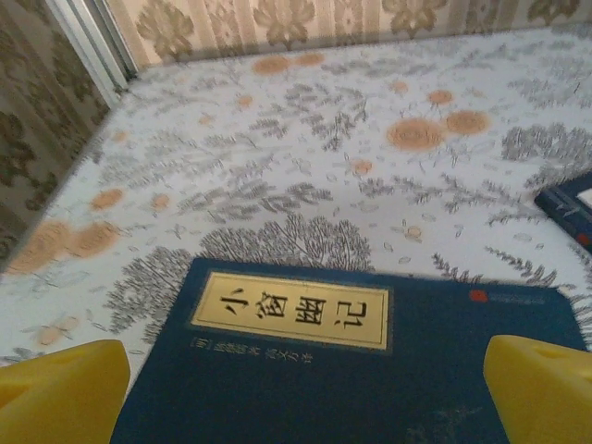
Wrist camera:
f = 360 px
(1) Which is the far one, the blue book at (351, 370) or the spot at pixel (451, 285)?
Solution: The spot at pixel (451, 285)
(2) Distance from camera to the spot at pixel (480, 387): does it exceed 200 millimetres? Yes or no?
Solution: No
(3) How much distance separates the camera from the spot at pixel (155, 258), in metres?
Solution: 0.226 metres
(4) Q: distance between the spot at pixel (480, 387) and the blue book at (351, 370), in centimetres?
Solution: 5.0 centimetres
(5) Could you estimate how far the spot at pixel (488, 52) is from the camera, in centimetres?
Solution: 33.4 centimetres
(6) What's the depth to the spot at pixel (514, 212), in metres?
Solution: 0.213 metres
